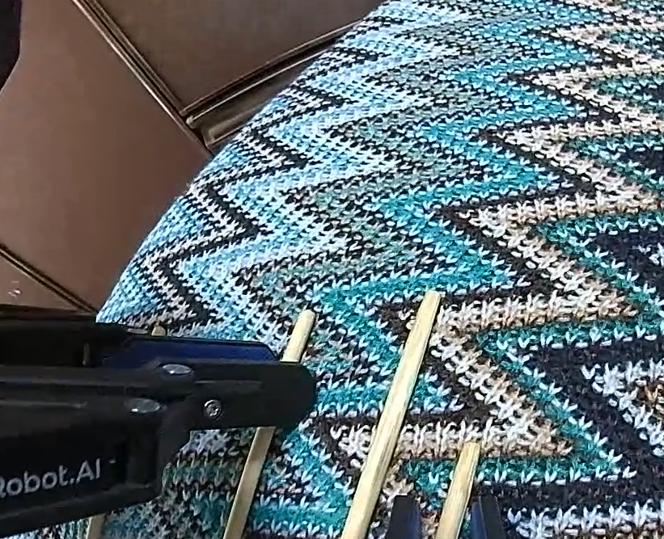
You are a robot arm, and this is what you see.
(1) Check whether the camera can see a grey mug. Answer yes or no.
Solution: No
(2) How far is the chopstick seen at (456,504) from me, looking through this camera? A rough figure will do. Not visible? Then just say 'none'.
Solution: Approx. 11 cm
